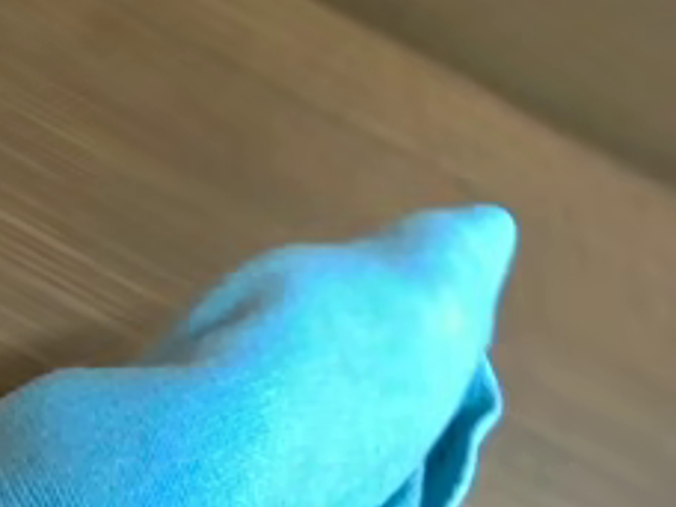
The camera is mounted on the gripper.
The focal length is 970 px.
The camera is separated from the spot at <123, 140> by 0.364 metres.
The distance separating the spot at <120, 306> and the spot at <609, 158> is roughly 0.216 metres.
In this image, the spot at <552, 220> is behind the spot at <120, 306> by roughly 0.079 metres.
The spot at <292, 90> appears at a camera distance of 0.400 metres.
From the viewpoint of this photo, the spot at <84, 247> is 0.338 metres away.
